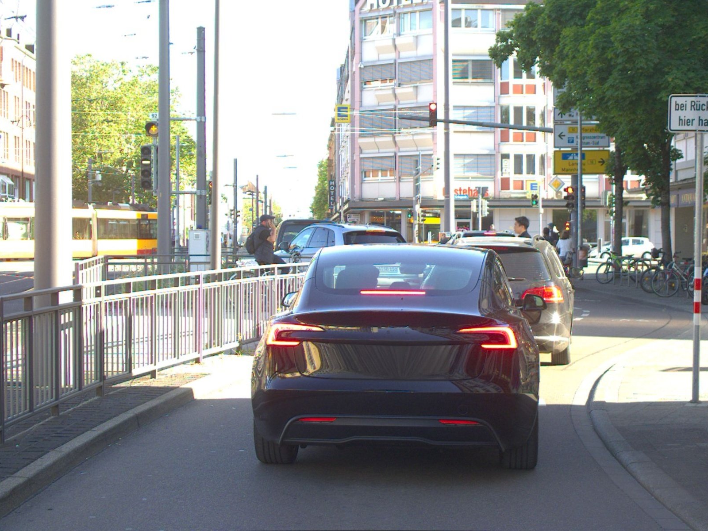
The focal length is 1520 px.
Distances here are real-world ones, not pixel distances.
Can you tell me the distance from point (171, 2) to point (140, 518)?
2276 centimetres

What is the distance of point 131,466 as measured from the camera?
992cm

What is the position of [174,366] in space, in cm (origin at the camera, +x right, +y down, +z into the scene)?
(-169, 94, 1425)

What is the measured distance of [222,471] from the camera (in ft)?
32.4

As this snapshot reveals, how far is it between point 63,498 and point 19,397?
58.4 inches

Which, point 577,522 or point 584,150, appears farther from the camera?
point 584,150

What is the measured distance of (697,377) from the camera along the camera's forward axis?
620 inches

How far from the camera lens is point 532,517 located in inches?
328

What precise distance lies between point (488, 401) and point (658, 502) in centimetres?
113

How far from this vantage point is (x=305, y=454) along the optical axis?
9911 millimetres

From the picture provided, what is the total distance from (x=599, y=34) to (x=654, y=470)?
2513cm

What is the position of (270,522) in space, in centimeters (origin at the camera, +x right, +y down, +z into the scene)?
(-44, 135, 805)

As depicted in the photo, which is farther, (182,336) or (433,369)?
(182,336)

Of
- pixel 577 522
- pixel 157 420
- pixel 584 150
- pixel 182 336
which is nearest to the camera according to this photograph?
pixel 577 522

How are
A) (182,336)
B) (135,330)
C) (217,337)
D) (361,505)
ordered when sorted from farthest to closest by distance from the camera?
1. (217,337)
2. (182,336)
3. (135,330)
4. (361,505)

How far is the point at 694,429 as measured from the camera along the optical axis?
11552 millimetres

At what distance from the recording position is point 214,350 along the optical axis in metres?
15.6

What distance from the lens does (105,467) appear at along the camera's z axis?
9.79 meters

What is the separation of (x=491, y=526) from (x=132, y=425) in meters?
3.90

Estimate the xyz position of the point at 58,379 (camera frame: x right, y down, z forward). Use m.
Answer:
(-2.15, 0.82, 11.04)

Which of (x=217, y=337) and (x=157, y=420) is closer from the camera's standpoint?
(x=157, y=420)

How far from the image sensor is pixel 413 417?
8.94 metres

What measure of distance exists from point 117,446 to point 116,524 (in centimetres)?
273
